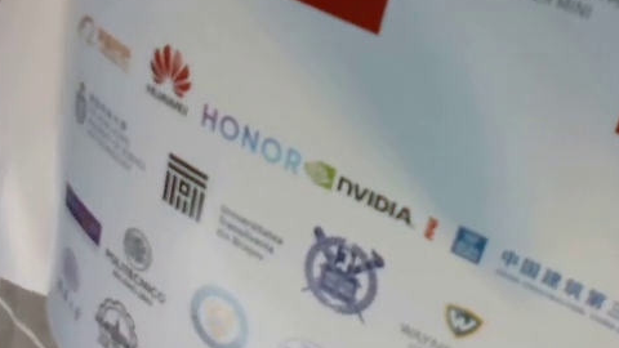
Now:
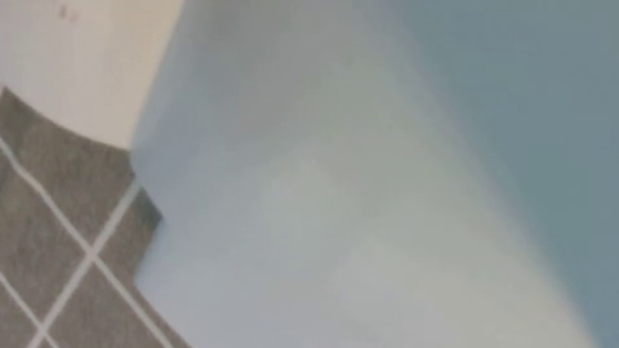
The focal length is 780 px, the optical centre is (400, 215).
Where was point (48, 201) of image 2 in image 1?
[47, 345]
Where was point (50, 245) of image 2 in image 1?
out of view
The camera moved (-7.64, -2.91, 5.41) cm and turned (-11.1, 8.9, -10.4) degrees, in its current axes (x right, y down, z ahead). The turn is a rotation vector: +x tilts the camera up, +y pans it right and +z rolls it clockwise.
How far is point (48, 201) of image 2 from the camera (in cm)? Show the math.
Same point in image 1: (47, 345)
Lens distortion: small
Without the rotation = (47, 345) rotated by (11.1, -8.9, 10.4) degrees = (-114, 115)
Parallax in x = -114 - 48 = -162 px
Pixels from centre = -114 - 400 = -514 px
Depth = (focal length × move right - pixels from centre × move ahead) / parallax = (780 × (-7.64) - (-514) × 5.41) / (-162) = (-5959.2 - (-2780.74)) / (-162) = -3178.46 / (-162) = 19.6 cm
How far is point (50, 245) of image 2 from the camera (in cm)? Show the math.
Same point in image 1: out of view, so can't triangulate
Estimated depth ≈ 20.4 cm
